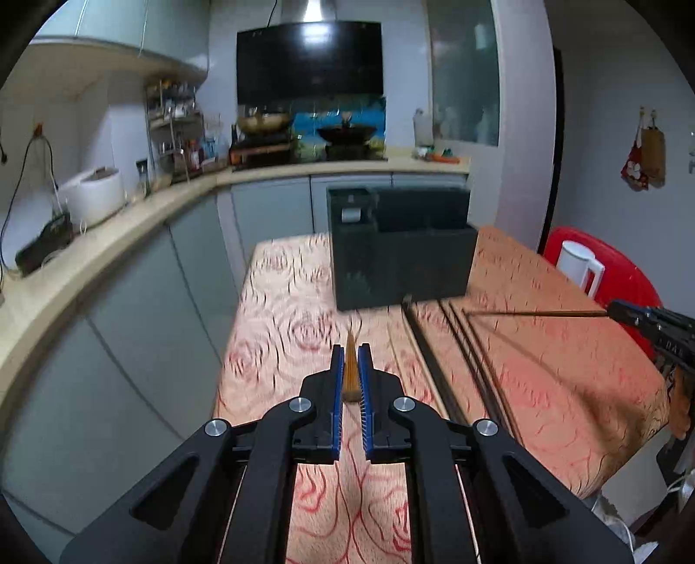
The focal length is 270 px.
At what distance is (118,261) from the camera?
0.458 metres

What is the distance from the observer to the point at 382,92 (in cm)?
123.9

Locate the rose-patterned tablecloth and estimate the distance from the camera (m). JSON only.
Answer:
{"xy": [565, 373], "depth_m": 0.250}

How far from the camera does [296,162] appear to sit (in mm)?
1134

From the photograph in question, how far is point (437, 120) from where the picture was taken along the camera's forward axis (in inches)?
52.94

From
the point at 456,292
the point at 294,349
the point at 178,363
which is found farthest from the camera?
the point at 178,363

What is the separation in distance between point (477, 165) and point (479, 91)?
367 millimetres

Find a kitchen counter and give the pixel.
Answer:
(109, 243)

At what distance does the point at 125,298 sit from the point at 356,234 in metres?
0.573

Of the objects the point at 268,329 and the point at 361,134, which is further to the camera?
the point at 361,134

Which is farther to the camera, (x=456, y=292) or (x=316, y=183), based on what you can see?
(x=316, y=183)

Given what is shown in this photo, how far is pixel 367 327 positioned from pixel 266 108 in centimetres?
131.7

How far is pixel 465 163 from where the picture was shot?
3.672ft

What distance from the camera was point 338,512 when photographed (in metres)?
0.160

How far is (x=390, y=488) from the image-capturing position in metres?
0.177

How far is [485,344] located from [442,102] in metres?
1.515

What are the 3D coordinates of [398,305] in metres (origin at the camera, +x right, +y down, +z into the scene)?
(0.076, 0.026, 0.392)

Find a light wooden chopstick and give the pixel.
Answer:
(349, 369)

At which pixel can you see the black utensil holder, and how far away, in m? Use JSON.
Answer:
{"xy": [400, 256], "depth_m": 0.346}

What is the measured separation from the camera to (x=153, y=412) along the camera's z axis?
1.679 ft

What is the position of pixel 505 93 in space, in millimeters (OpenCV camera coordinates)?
(601, -740, 676)
